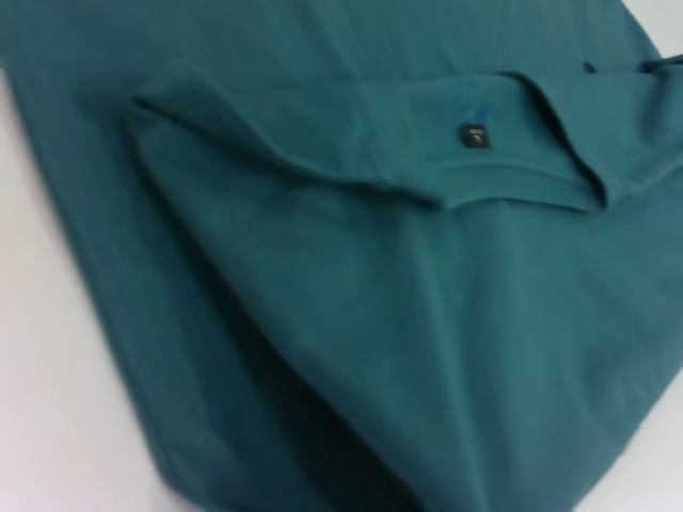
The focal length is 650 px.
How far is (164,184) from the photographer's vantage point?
23.9cm

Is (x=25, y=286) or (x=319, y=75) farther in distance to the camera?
(x=319, y=75)

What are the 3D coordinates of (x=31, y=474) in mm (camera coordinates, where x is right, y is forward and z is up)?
(-82, 177, -58)

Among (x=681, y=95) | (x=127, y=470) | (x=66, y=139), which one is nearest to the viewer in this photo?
(x=127, y=470)

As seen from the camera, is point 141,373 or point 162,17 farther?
point 162,17

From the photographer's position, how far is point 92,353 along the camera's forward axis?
20.0cm

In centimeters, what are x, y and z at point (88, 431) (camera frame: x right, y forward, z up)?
(-7.1, 18.9, -5.0)

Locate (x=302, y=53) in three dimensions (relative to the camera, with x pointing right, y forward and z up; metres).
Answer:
(-0.015, 0.318, 0.101)

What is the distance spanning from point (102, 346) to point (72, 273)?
2.6cm

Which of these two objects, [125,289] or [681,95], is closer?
[125,289]

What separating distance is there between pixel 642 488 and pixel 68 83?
0.978 feet

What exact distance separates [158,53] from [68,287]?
11.4 cm

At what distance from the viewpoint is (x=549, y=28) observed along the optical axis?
0.46 meters

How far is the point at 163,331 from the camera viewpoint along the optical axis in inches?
8.50

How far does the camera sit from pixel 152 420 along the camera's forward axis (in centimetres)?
20.0

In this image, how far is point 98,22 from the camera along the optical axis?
10.26 inches

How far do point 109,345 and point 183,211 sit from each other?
5.7 centimetres

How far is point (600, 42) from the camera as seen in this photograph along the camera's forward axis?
1.618ft

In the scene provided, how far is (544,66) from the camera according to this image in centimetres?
43.6

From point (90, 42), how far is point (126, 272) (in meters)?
0.10

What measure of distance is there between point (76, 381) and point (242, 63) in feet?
0.54

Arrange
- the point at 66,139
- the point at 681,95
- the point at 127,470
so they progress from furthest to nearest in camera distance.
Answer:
the point at 681,95 → the point at 66,139 → the point at 127,470

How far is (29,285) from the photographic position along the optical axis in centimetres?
20.0
